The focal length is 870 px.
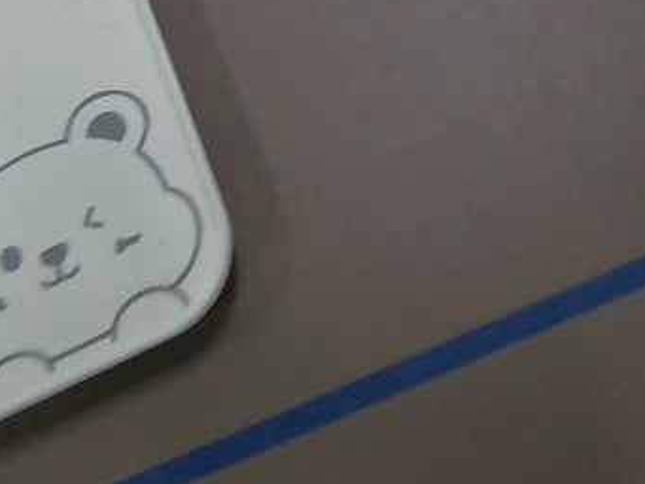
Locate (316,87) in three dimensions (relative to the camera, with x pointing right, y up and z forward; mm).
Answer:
(-2, 62, 350)

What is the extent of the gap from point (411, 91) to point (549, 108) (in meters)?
0.06

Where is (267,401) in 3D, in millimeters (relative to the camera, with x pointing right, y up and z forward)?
(-20, -58, 326)

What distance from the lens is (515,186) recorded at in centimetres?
33.0

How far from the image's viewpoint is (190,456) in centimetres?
32.6

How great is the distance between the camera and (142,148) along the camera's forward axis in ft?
1.16

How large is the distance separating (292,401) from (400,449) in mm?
43

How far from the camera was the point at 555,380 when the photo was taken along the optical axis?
31.3 cm

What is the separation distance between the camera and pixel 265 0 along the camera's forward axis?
36.2cm

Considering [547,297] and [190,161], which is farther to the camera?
[190,161]

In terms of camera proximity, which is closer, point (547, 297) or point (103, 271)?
point (547, 297)

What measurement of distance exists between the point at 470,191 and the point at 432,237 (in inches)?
0.91

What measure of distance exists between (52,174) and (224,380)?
0.357 feet

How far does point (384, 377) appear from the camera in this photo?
32.2 centimetres

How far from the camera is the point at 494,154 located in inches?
13.14

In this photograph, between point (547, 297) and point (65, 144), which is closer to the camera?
point (547, 297)

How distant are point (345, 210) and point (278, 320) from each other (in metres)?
0.05

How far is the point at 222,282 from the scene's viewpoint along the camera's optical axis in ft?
1.11

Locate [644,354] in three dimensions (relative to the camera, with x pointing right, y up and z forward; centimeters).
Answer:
(11.6, -4.1, 31.1)

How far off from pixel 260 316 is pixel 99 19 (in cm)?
14.4

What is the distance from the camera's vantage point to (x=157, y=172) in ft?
1.15
